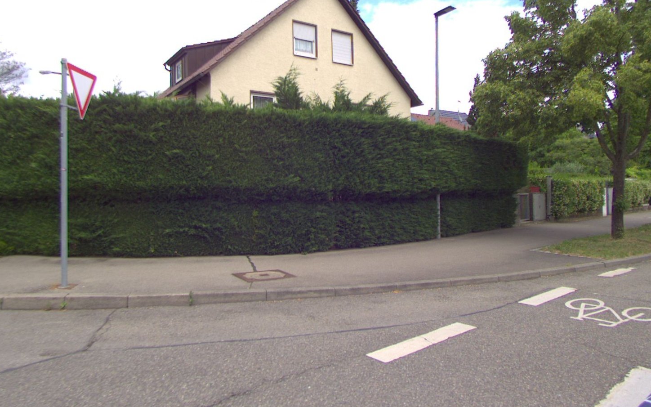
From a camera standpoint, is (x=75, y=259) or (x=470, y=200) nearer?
(x=75, y=259)

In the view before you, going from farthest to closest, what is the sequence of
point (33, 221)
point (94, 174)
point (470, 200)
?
point (470, 200) → point (33, 221) → point (94, 174)

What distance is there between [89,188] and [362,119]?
557cm

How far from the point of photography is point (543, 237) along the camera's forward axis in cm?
1274

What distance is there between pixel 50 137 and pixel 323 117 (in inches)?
203

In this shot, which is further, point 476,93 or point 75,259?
point 476,93

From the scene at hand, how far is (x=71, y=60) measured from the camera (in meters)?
6.13

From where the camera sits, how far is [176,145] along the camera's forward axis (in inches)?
314

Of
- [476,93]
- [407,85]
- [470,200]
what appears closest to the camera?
[476,93]

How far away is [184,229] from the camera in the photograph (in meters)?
8.42

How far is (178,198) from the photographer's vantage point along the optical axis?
332 inches

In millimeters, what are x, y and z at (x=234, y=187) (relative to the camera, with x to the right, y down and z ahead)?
(-1741, -290, 8480)

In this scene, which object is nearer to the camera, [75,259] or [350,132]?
[75,259]

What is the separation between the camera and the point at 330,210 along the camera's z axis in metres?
9.74

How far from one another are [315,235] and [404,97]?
12592 millimetres

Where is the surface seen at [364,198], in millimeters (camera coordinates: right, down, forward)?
(886, -119, 10414)

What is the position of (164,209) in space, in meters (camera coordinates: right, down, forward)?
(-3.07, 0.12, 8.35)

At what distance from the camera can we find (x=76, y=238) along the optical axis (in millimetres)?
8211

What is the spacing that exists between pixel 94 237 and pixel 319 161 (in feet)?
15.0

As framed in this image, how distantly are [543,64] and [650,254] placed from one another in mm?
5188

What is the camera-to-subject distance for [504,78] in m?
12.2

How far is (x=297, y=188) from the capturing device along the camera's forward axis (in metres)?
9.04

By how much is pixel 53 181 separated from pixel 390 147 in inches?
272
